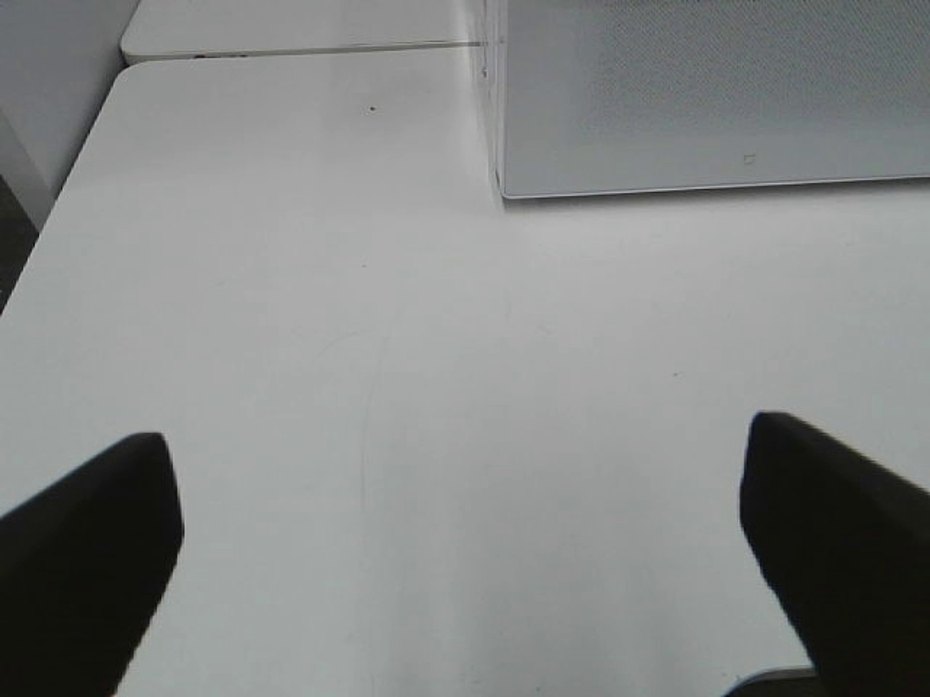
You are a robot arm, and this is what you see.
What's the distance to the white microwave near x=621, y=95 from the camera position? -> Close to 470mm.
Is the white microwave left or right of the gripper, and by how much? -> From here, 109mm to the right.
